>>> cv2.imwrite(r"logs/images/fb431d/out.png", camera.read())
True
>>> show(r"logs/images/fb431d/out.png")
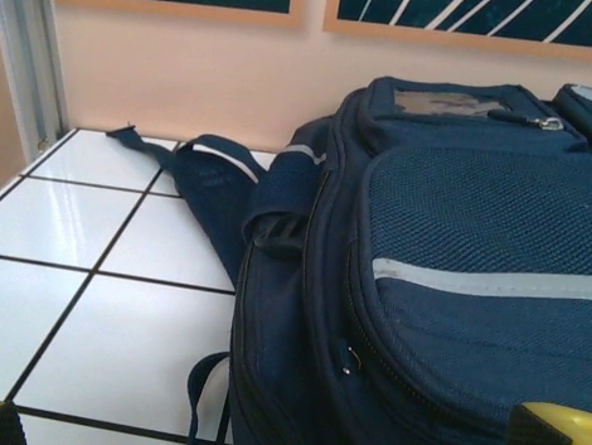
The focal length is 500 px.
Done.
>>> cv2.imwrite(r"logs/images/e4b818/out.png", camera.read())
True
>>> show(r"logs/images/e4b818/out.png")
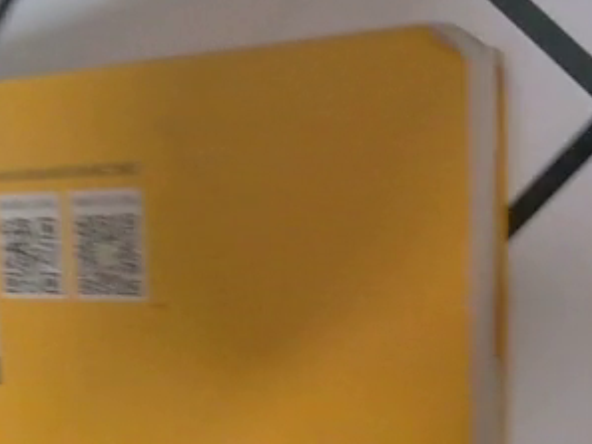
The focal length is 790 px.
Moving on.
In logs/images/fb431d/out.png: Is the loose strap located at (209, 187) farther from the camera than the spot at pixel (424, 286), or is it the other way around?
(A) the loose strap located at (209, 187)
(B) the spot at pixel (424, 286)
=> (A)
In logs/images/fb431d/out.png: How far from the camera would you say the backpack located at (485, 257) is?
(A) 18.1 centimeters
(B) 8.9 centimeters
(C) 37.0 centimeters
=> (A)
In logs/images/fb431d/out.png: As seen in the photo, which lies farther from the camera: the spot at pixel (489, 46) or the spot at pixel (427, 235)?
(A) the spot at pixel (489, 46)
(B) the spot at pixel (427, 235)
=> (A)
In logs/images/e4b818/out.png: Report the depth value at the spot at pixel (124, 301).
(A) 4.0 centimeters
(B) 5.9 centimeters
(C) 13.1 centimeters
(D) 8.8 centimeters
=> (C)
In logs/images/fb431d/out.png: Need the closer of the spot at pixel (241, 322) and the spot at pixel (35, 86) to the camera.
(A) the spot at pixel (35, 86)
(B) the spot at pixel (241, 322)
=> (B)
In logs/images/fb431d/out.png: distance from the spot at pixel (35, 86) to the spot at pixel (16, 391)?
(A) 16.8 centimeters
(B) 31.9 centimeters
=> (B)
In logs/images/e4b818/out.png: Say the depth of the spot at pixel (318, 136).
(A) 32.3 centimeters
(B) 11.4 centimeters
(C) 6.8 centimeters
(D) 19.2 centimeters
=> (B)
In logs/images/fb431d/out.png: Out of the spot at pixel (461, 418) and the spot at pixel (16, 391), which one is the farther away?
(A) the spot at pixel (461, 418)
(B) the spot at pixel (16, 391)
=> (B)
